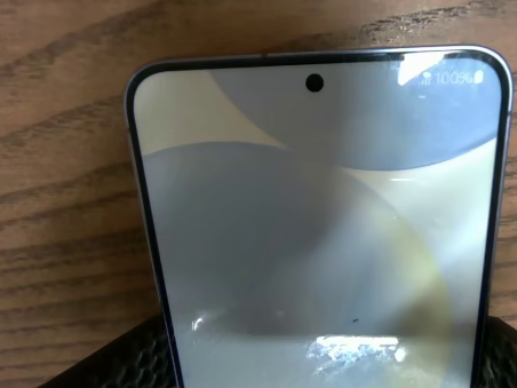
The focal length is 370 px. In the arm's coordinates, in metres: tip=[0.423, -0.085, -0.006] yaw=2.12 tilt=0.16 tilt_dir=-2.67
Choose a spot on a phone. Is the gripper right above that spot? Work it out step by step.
Phone: at (319, 158)
Spot straight below the gripper: (310, 338)
Gap right in the picture ≈ 0.002 m
Gap up in the picture ≈ 0.048 m
Picture right, in the arm's axes = (cos(yaw), sin(yaw)) = (cos(2.12), sin(2.12)) = (-0.522, 0.853)
Picture up, in the arm's axes = (-sin(yaw), cos(yaw)) = (-0.853, -0.522)
Move = gap right × picture right + gap up × picture up = 0.002 × (-0.522, 0.853) + 0.048 × (-0.853, -0.522) = (-0.042, -0.023) m
Target = tip + move = (0.423, -0.085) + (-0.042, -0.023) = (0.381, -0.108) m
Length of the move = √((-0.042)² + (-0.023)²) = 0.048 m
Lined up (within 0.02 m)? 0.048 ≥ 0.02, so no
